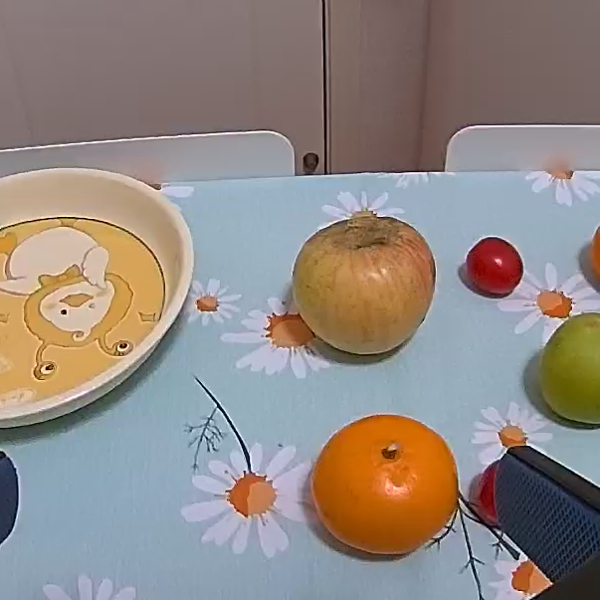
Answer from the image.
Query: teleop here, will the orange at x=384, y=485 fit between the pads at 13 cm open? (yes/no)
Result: Yes.
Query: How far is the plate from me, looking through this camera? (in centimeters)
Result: Approx. 42.8 cm.
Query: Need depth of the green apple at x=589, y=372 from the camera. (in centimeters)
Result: Approx. 33.0 cm.
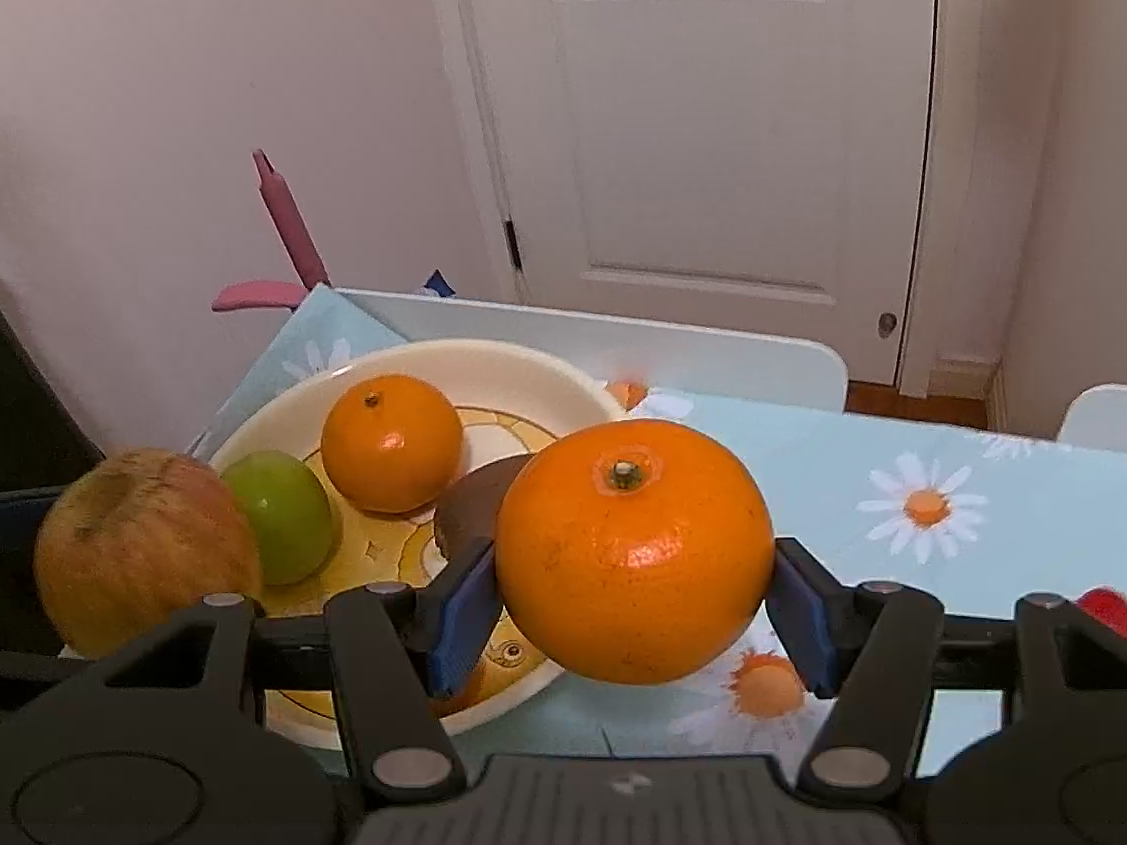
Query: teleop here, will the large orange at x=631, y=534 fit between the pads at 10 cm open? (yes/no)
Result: Yes.
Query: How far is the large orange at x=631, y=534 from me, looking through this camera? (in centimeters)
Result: Approx. 11.7 cm.
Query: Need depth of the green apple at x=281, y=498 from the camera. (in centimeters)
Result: Approx. 27.0 cm.
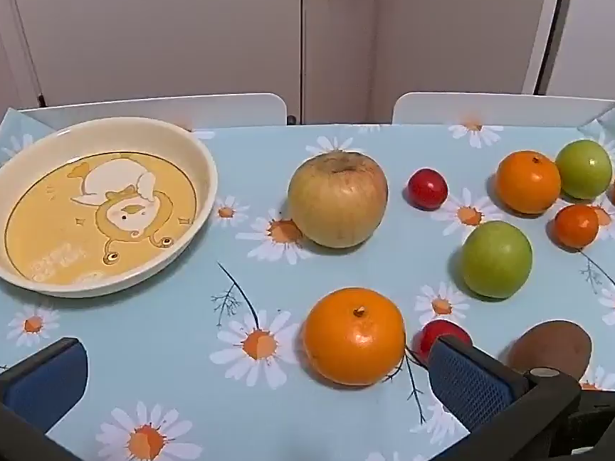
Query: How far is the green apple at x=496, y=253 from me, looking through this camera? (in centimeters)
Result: Approx. 34.0 cm.
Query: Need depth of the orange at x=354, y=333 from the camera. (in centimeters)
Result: Approx. 29.7 cm.
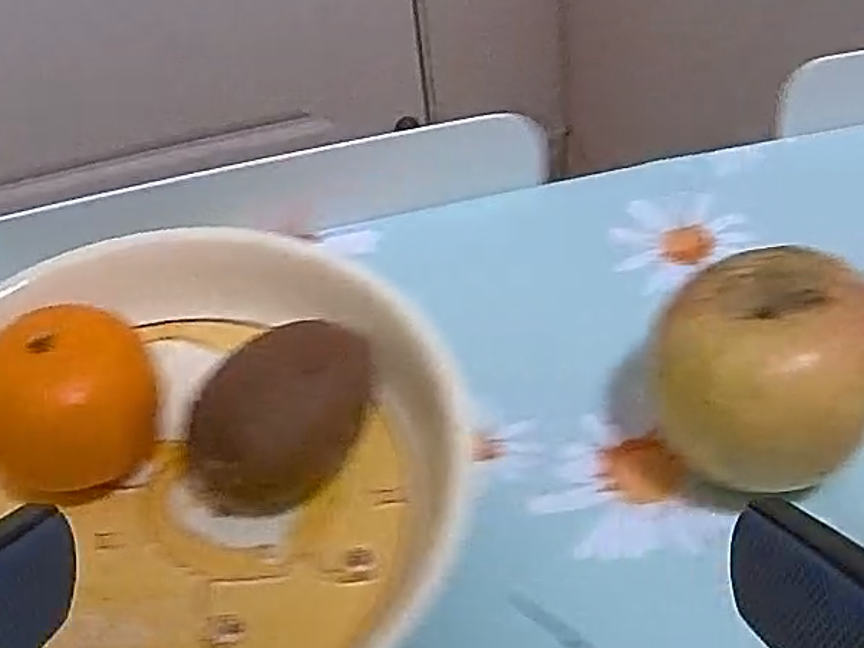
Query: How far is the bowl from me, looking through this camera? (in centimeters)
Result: Approx. 29.2 cm.
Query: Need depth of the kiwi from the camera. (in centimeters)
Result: Approx. 30.4 cm.
